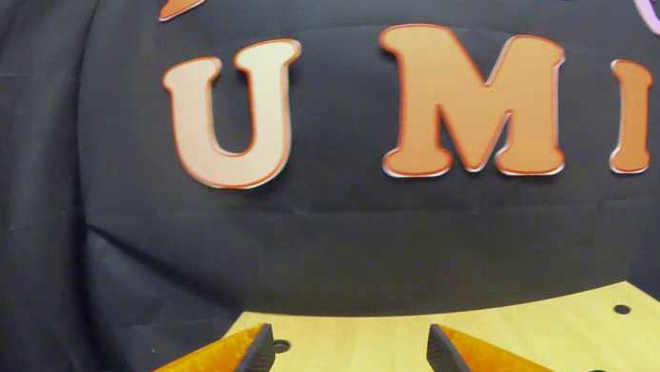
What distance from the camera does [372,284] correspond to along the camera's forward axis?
0.600 metres

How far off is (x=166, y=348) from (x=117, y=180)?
551mm

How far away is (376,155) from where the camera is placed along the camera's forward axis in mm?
517

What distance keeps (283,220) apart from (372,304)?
0.284 meters

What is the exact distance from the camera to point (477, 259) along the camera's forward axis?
51.2 cm

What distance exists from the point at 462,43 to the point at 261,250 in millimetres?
595

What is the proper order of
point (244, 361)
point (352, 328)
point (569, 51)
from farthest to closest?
1. point (352, 328)
2. point (569, 51)
3. point (244, 361)

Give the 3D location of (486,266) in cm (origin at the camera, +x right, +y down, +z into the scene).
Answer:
(29.7, 17.2, 50.9)

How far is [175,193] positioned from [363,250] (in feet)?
1.403

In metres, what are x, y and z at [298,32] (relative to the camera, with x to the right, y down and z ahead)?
(-0.059, -0.306, 0.472)

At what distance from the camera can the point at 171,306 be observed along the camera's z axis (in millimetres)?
713

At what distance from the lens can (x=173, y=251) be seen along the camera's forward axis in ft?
2.174

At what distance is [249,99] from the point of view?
527 mm

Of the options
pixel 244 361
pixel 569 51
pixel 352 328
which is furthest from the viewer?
pixel 352 328

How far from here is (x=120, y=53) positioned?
54.9 centimetres

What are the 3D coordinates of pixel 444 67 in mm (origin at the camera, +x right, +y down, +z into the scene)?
(180, -219, 433)

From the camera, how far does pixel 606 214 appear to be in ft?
1.343

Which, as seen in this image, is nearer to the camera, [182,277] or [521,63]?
[521,63]

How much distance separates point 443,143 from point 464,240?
0.668 feet

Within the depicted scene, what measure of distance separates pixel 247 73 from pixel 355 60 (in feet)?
0.645

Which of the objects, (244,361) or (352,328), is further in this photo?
(352,328)

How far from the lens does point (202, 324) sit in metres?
0.732

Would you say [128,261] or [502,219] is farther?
[128,261]
